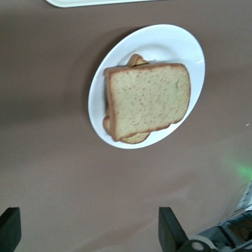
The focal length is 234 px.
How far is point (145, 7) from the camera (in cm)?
34.6
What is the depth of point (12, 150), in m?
0.375
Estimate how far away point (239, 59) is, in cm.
48.7
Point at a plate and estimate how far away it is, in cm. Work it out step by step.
Pixel: (179, 36)
Opposite edges: (103, 140), (189, 32)
Size in the image = sqrt((189 - 103)^2 + (140 - 32)^2) = 138 px
True size: about 22.1 cm
Depth = focal length * true size / size in the image = 234 * 22.1 / 138 = 37.5 cm
